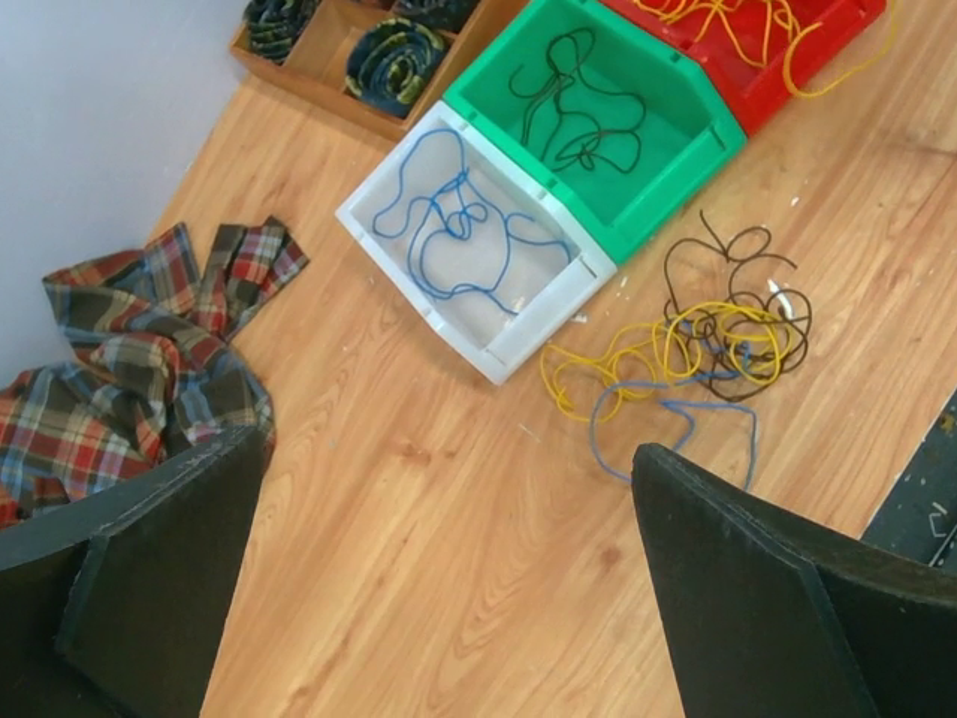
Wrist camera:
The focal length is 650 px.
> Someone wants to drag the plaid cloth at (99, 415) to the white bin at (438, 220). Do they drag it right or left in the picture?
right
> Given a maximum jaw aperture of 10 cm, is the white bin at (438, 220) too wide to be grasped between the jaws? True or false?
true
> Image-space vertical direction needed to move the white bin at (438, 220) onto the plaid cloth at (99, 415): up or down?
down
